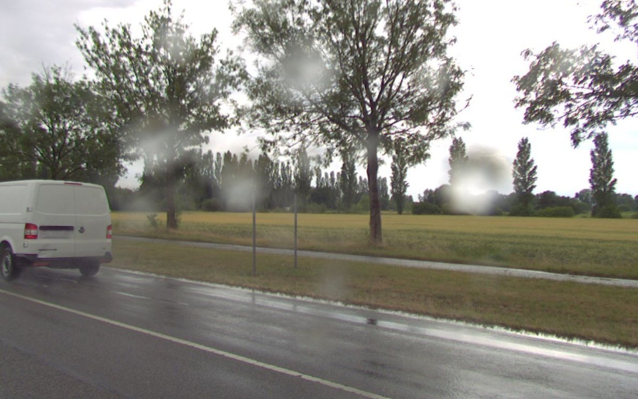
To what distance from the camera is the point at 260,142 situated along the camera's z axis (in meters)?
20.4

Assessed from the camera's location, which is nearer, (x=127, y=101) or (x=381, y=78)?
(x=381, y=78)

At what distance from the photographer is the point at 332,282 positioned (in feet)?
38.9

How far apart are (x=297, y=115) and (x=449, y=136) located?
5.98 meters

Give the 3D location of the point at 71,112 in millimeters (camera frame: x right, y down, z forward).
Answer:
(-17339, -5928, 36114)

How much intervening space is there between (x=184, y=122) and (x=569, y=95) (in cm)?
1854

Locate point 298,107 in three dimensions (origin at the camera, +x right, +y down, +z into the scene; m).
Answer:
(-0.82, -3.51, 20.88)

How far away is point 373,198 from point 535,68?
7.89 metres

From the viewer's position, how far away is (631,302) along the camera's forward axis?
9.49m

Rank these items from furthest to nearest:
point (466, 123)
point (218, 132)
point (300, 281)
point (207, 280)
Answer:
1. point (218, 132)
2. point (466, 123)
3. point (300, 281)
4. point (207, 280)

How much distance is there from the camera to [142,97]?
27234 millimetres

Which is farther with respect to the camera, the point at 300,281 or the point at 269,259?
the point at 269,259

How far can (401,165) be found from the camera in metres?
21.6

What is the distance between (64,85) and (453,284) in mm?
32937

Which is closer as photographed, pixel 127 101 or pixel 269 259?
pixel 269 259

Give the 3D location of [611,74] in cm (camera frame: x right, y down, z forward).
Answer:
(687, -287, 1301)

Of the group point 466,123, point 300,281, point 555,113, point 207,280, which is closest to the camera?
point 207,280

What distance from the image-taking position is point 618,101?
41.5ft

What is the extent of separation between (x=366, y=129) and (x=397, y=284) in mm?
10044

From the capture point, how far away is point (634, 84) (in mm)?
12782

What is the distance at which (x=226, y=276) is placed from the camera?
1224 cm

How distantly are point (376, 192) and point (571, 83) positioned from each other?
7840mm

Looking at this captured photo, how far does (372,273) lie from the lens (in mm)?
13156
